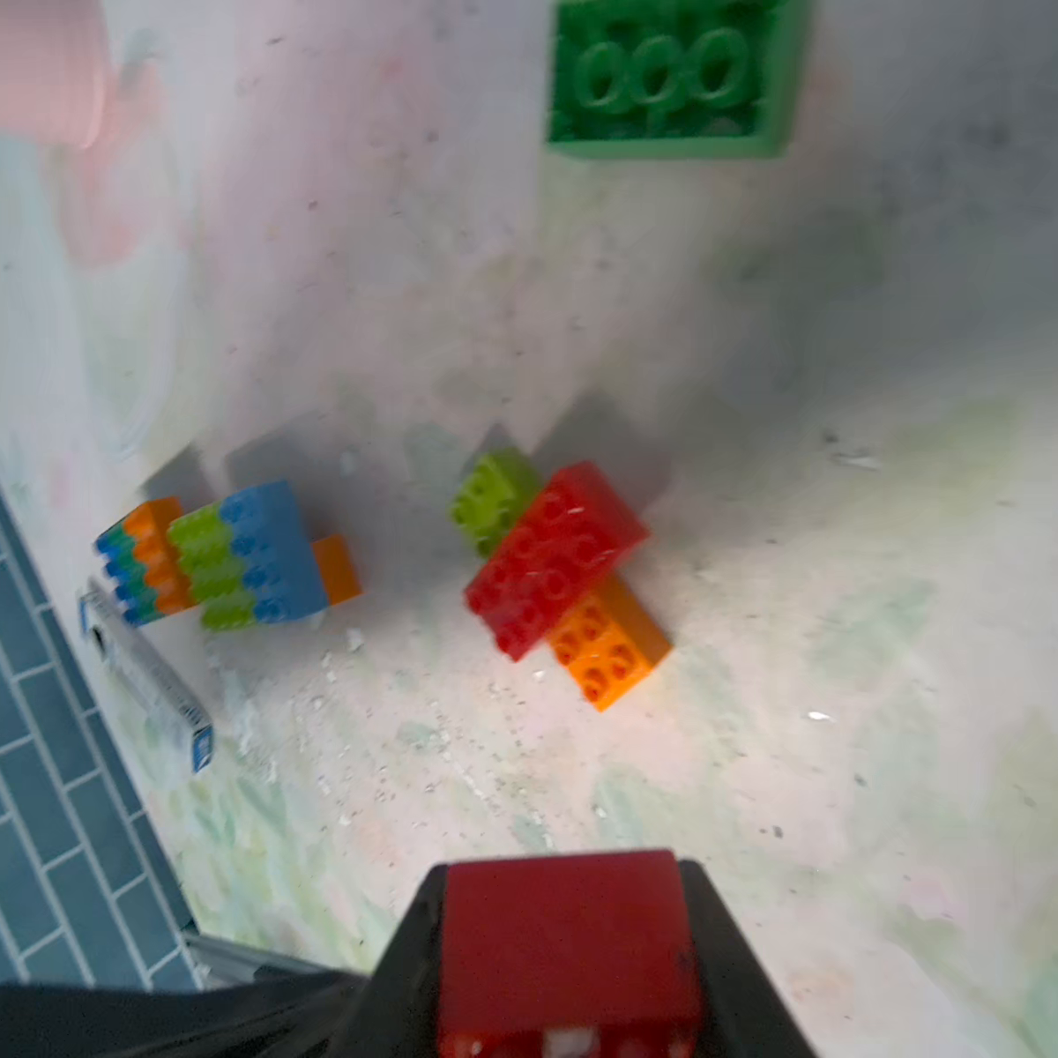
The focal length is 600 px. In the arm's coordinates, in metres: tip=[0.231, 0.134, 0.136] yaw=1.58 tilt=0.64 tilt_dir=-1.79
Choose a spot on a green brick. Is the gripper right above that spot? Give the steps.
Green brick: pixel (674, 72)
Spot straight below the gripper: (788, 606)
Offset right in the image ≈ -0.036 m
Offset up in the image ≈ 0.135 m
Image right, in the arm's axes = (cos(yaw), sin(yaw)) = (cos(1.58), sin(1.58)) = (-0.009, 1.000)
Image up, in the arm's axes = (-sin(yaw), cos(yaw)) = (-1.000, -0.009)
Move = offset right × image right + offset up × image up = -0.036 × (-0.009, 1.000) + 0.135 × (-1.000, -0.009) = (-0.135, -0.037) m
Target = tip + move = (0.231, 0.134) + (-0.135, -0.037) = (0.096, 0.097) m
Length of the move = √((-0.135)² + (-0.037)²) = 0.140 m
Lined up (within 0.02 m)? 0.140 ≥ 0.02, so no
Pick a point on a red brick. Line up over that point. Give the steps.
Red brick: pixel (567, 963)
Spot straight below the gripper: (788, 606)
Offset right in the image ≈ 0.013 m, after correcting for the viewing angle (in raw pixels, the point is left of the landing spot)
Offset up in the image ≈ 0.011 m, after correcting for the viewing angle (in raw pixels, the point is below the landing spot)
Image right, in the arm's axes = (cos(yaw), sin(yaw)) = (cos(1.58), sin(1.58)) = (-0.009, 1.000)
Image up, in the arm's axes = (-sin(yaw), cos(yaw)) = (-1.000, -0.009)
Move = offset right × image right + offset up × image up = 0.013 × (-0.009, 1.000) + 0.011 × (-1.000, -0.009) = (-0.011, 0.013) m
Target = tip + move = (0.231, 0.134) + (-0.011, 0.013) = (0.220, 0.147) m
Length of the move = √((-0.011)² + 0.013²) = 0.017 m
Lined up before the move (within 0.02 m)? 0.017 < 0.02, so yes
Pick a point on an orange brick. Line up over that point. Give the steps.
Orange brick: pixel (613, 653)
Spot straight below the gripper: (788, 606)
Offset right in the image ≈ -0.050 m
Offset up in the image ≈ -0.022 m
Image right, in the arm's axes = (cos(yaw), sin(yaw)) = (cos(1.58), sin(1.58)) = (-0.009, 1.000)
Image up, in the arm's axes = (-sin(yaw), cos(yaw)) = (-1.000, -0.009)
Move = offset right × image right + offset up × image up = -0.050 × (-0.009, 1.000) + (-0.022) × (-1.000, -0.009) = (0.022, -0.050) m
Target = tip + move = (0.231, 0.134) + (0.022, -0.050) = (0.253, 0.084) m
Length of the move = √(0.022² + (-0.050)²) = 0.055 m
Lined up before the move (within 0.02 m)? 0.055 ≥ 0.02, so no
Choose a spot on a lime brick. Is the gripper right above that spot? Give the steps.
Lime brick: pixel (488, 493)
Spot straight below the gripper: (788, 606)
Offset right in the image ≈ -0.106 m
Offset up in the image ≈ 0.024 m
Image right, in the arm's axes = (cos(yaw), sin(yaw)) = (cos(1.58), sin(1.58)) = (-0.009, 1.000)
Image up, in the arm's axes = (-sin(yaw), cos(yaw)) = (-1.000, -0.009)
Move = offset right × image right + offset up × image up = -0.106 × (-0.009, 1.000) + 0.024 × (-1.000, -0.009) = (-0.023, -0.106) m
Target = tip + move = (0.231, 0.134) + (-0.023, -0.106) = (0.208, 0.028) m
Length of the move = √((-0.023)² + (-0.106)²) = 0.108 m
Lined up (within 0.02 m)? 0.108 ≥ 0.02, so no
